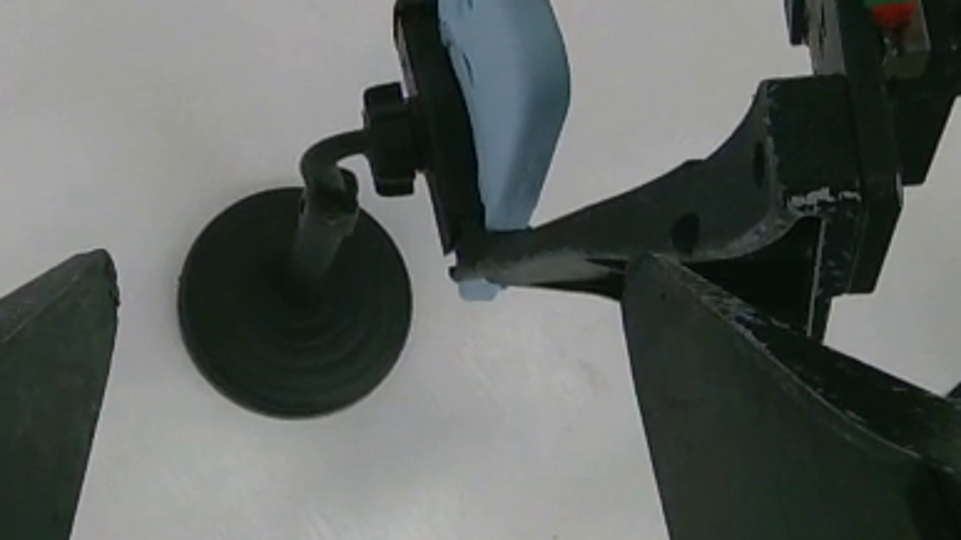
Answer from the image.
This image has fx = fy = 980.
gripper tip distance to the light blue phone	103 mm.
